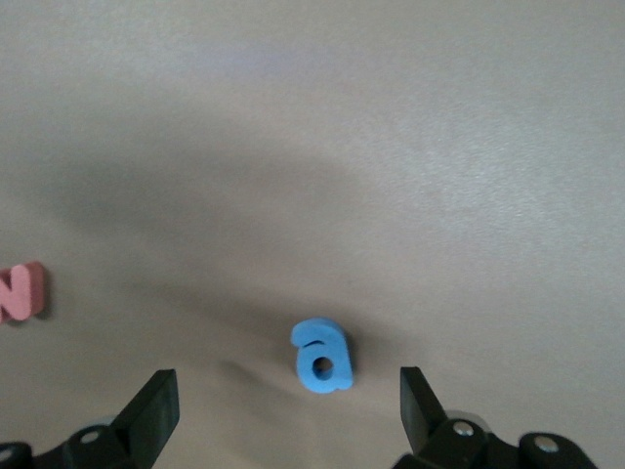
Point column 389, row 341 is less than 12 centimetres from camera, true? no
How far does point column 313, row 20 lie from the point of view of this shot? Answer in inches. 5.9 inches
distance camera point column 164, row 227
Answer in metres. 0.165 metres
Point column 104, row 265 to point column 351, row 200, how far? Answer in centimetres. 11.4 centimetres
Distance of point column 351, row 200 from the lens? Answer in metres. 0.162 metres
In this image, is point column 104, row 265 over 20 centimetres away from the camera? no
